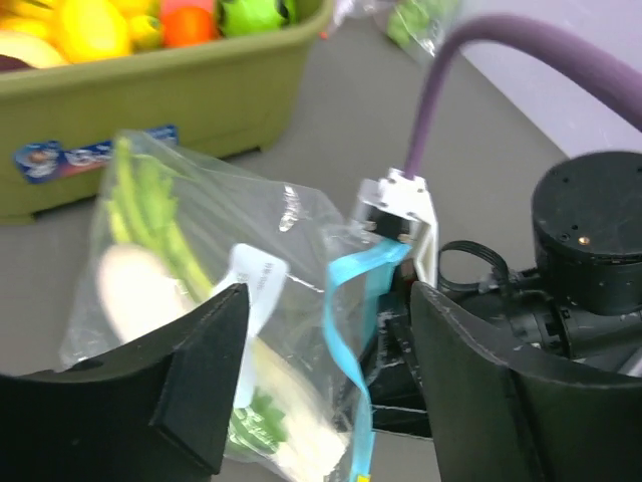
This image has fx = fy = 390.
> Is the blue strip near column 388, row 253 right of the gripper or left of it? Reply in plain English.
Pretty sure it's right.
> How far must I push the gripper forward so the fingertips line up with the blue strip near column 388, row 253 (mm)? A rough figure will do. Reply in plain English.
It's 47 mm.
